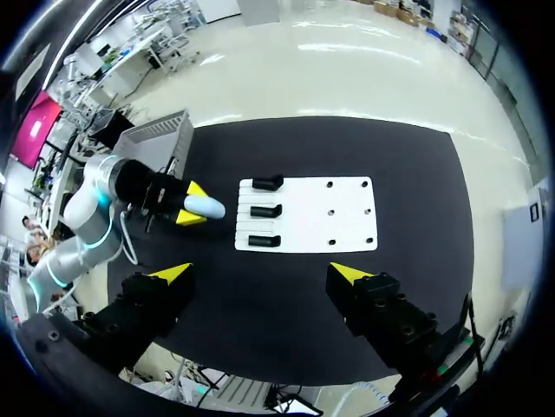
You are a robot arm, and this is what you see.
### What is the range offset of the surface at x=146, y=130 behind the surface at x=318, y=197, in centimetres?
13.7

### What's the camera depth reading for the surface at x=287, y=175, in centimetres?
40.4

### If you measured from the camera, how much farther would the surface at x=237, y=55 be than the surface at x=207, y=249, in centimetres?
151.6

### Tell me the distance from the camera to the surface at x=338, y=333. Report lengths in centimetres.
28.7

